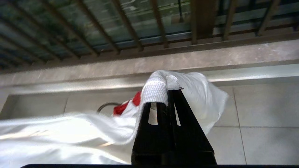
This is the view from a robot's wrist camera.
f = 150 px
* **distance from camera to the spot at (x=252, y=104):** 82 cm
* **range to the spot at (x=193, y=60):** 71 cm
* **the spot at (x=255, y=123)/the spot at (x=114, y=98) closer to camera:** the spot at (x=255, y=123)
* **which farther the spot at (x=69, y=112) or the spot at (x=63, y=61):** the spot at (x=69, y=112)
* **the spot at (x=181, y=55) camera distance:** 74 cm
